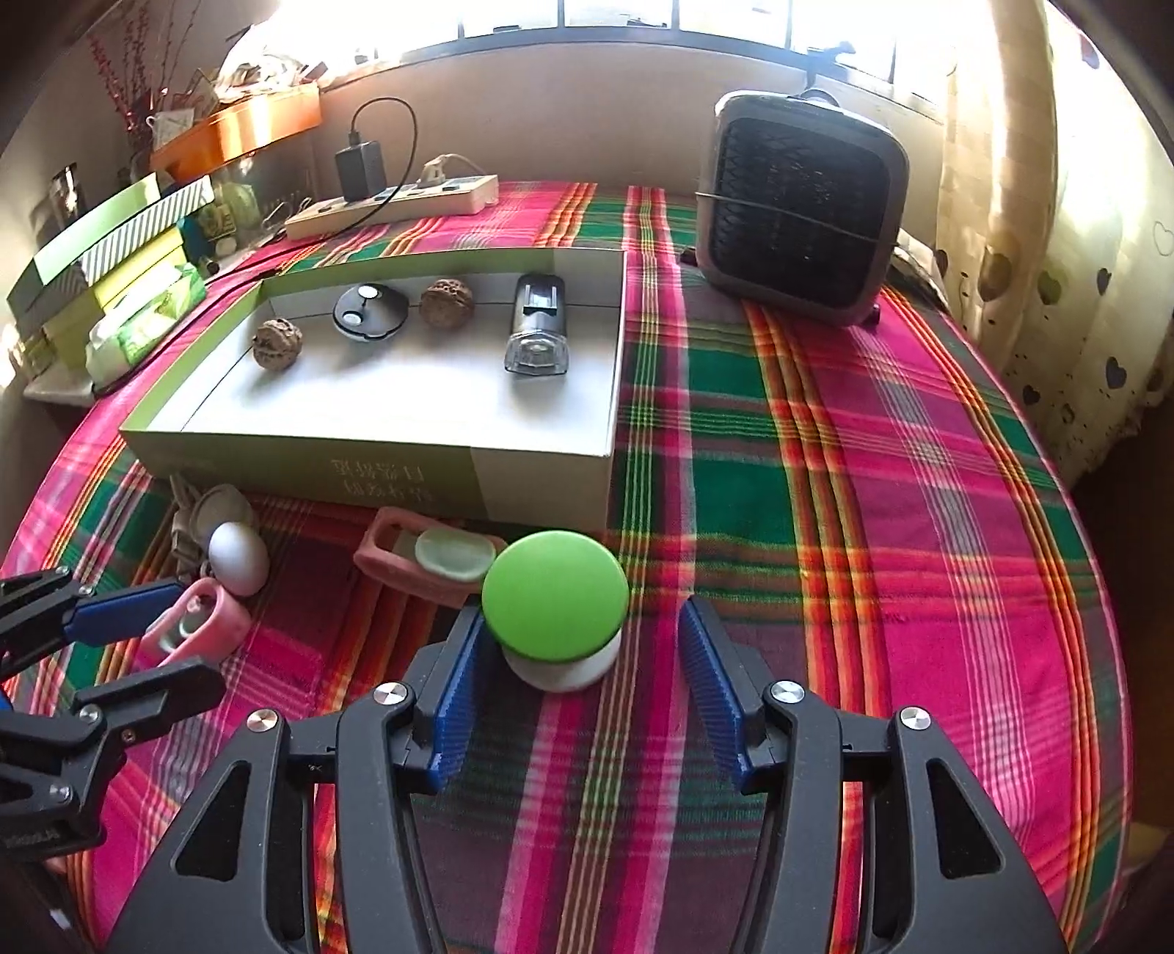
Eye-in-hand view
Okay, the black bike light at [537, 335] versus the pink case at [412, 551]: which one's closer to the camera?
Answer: The pink case
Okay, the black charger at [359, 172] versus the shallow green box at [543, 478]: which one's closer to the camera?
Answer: The shallow green box
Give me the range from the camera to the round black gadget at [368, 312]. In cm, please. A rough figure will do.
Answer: 21 cm
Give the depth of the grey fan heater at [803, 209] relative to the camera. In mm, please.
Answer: 182 mm
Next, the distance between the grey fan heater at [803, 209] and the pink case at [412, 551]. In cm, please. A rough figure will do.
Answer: 24 cm
